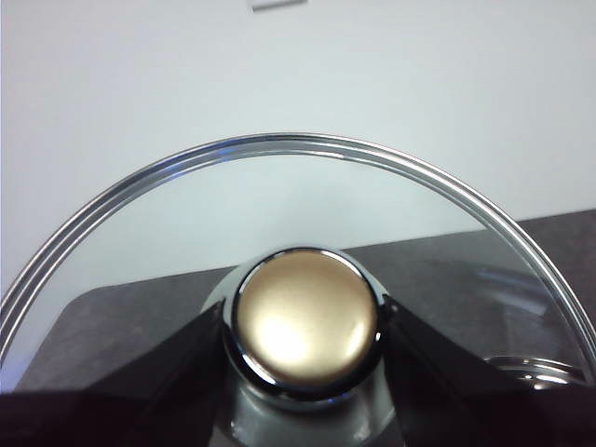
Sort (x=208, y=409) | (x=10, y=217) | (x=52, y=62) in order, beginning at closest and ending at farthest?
(x=208, y=409), (x=52, y=62), (x=10, y=217)

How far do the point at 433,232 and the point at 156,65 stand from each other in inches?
24.13

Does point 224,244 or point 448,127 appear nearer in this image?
point 448,127

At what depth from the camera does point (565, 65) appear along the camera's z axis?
2.457ft

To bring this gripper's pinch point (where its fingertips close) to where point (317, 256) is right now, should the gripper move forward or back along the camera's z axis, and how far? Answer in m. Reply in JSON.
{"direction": "back", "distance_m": 0.022}

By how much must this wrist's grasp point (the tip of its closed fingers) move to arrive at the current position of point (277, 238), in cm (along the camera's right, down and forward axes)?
(-5.4, 0.3, 71.9)

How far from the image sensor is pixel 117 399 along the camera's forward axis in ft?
0.231

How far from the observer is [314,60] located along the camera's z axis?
0.731m

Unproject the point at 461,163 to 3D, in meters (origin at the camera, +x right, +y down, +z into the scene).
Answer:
(0.298, -0.116, 0.808)

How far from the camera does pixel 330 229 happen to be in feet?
2.800

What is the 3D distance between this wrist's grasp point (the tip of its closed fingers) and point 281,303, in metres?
0.033

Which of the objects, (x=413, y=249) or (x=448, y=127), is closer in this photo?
(x=448, y=127)

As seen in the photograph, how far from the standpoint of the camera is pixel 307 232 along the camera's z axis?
85.1 cm

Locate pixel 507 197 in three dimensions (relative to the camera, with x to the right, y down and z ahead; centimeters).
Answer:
(40.4, -5.2, 85.0)

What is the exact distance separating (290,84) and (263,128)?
90 mm

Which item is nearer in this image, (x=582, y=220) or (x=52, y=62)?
(x=52, y=62)

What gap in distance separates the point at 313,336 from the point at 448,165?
2.529 feet

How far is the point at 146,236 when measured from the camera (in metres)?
0.828

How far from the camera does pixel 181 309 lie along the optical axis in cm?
79.5

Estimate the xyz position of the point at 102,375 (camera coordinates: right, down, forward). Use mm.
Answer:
(-327, 246, 688)

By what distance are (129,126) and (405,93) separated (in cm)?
49.4

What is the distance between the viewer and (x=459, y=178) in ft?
2.694

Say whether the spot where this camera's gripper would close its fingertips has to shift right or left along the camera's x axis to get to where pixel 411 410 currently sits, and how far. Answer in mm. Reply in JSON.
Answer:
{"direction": "right", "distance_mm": 26}

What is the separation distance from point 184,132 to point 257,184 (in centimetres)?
16.0

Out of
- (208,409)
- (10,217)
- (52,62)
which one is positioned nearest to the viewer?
(208,409)

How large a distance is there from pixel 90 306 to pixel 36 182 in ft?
0.841

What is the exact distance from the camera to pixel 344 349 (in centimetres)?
9.7
